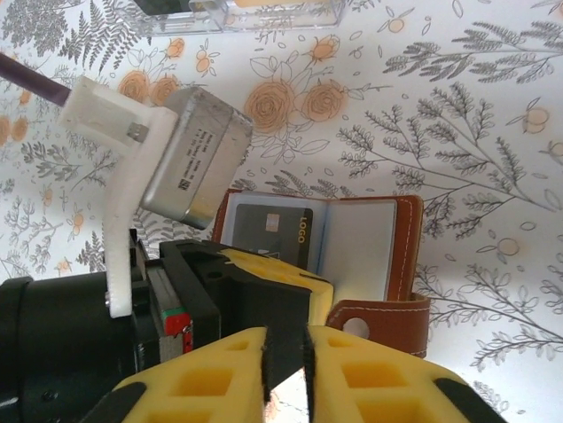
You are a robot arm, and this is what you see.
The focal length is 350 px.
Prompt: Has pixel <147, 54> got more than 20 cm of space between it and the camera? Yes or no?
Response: yes

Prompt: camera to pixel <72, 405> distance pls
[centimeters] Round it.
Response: about 11 cm

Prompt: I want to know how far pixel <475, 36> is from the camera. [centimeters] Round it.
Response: about 20 cm

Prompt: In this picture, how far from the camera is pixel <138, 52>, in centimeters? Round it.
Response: about 32 cm

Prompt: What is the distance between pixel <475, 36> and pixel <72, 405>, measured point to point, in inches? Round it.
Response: about 10 in

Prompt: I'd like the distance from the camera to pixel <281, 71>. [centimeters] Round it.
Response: about 25 cm

